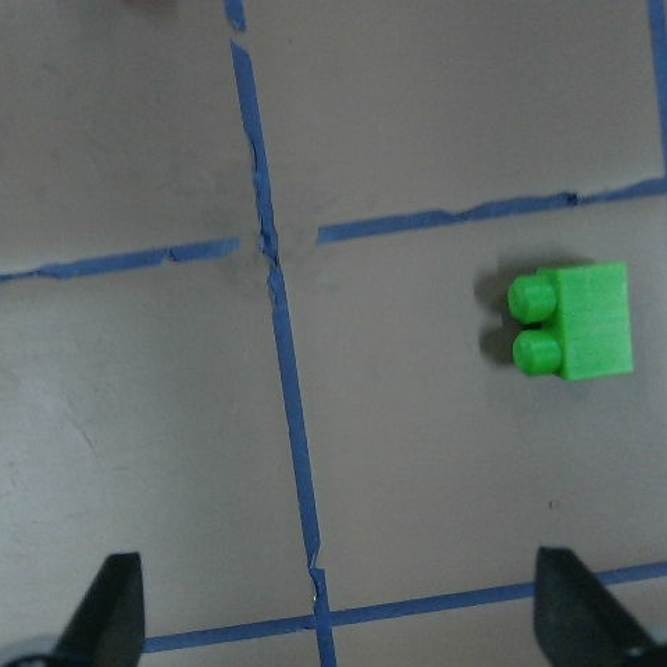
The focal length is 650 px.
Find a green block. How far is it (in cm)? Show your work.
Pixel: (573, 309)
Edge pixels: (566, 268), (575, 380)
Span in the image = sqrt((575 - 566)^2 + (380 - 268)^2) = 112 px
Real span ≈ 6.2 cm
Depth = focal length * real span / span in the image = 650 * 6.2 / 112 = 36.0 cm
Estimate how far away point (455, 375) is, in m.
0.389
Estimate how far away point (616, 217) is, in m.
0.378
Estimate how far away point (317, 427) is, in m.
0.392
